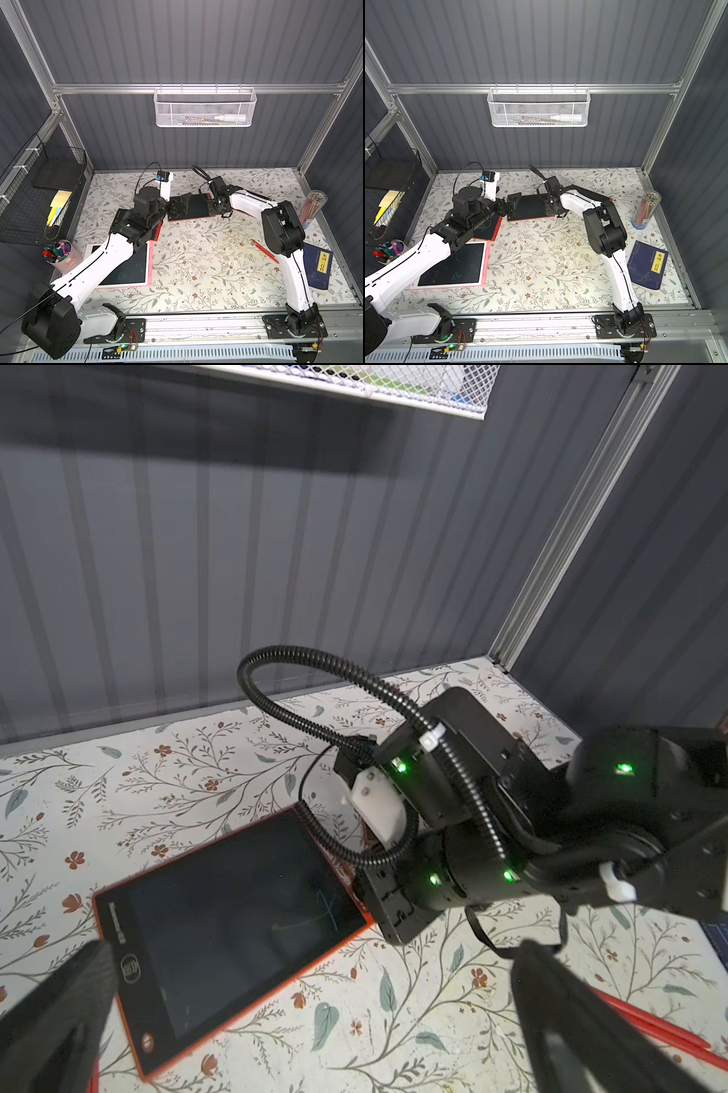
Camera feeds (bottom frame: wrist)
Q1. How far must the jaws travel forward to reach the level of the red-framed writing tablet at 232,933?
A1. Approximately 18.1 centimetres.

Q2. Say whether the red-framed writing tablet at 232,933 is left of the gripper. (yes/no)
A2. Yes.

